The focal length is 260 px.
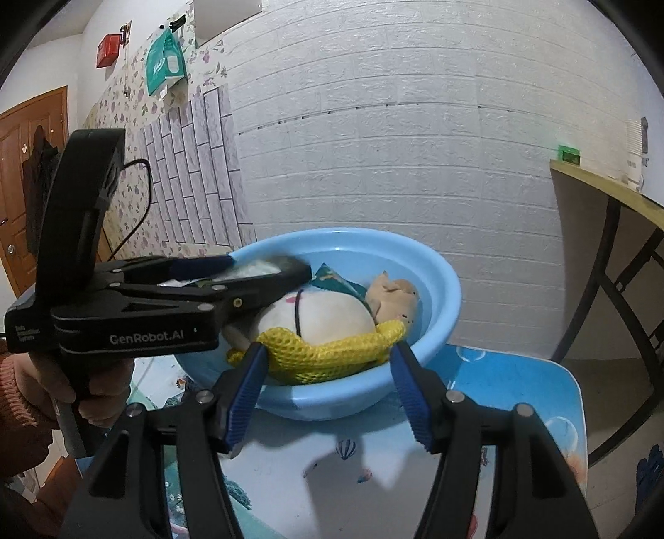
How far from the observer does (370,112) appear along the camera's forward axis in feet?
1.704

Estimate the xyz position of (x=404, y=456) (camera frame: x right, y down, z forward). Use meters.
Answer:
(0.058, 0.136, 0.156)

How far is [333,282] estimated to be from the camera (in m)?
0.176

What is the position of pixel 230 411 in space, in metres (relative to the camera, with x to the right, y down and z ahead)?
(-0.032, 0.042, 0.070)

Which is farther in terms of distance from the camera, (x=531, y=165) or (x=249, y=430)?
(x=531, y=165)

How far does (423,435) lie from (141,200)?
145.8 cm

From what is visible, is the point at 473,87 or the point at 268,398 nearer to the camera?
the point at 268,398

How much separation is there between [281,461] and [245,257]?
0.228 m

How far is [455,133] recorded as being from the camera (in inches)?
18.48

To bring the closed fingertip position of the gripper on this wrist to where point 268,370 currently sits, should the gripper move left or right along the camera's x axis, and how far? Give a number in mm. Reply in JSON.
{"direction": "left", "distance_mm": 31}

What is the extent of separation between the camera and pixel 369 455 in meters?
0.162

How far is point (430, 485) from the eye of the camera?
130 mm

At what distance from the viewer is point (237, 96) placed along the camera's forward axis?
23.41 inches

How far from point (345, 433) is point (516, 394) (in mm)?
167

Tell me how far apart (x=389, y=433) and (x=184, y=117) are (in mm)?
1062

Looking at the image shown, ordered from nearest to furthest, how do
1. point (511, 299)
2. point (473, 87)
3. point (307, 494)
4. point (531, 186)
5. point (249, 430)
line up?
point (307, 494)
point (249, 430)
point (473, 87)
point (531, 186)
point (511, 299)

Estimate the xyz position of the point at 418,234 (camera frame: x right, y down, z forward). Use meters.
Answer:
(0.235, -0.123, 0.640)

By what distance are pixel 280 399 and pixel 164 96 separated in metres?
0.974

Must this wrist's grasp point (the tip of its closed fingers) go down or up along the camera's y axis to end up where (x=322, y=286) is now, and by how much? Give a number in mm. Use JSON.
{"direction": "up", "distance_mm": 32}

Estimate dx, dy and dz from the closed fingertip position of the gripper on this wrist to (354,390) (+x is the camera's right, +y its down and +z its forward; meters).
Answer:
(0.011, 0.016, -0.015)

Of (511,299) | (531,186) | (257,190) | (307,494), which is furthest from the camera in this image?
(257,190)

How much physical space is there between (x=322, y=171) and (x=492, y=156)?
1.467 feet

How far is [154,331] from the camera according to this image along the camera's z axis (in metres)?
0.086

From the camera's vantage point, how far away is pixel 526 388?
0.586 ft

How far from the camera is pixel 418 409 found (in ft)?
0.250

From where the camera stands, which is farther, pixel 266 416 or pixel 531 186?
pixel 531 186

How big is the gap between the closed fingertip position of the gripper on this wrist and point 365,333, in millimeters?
20
